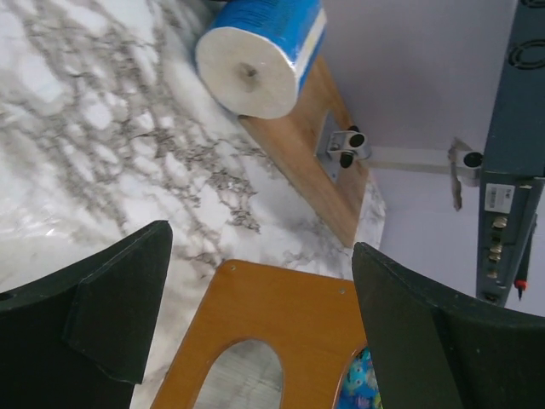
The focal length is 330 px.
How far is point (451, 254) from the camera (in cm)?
88.2
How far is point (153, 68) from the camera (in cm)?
30.9
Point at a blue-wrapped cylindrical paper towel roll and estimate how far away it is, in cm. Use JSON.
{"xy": [256, 53], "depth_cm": 30.0}
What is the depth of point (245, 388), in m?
0.458
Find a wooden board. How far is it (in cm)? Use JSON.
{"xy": [288, 138], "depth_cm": 48.7}
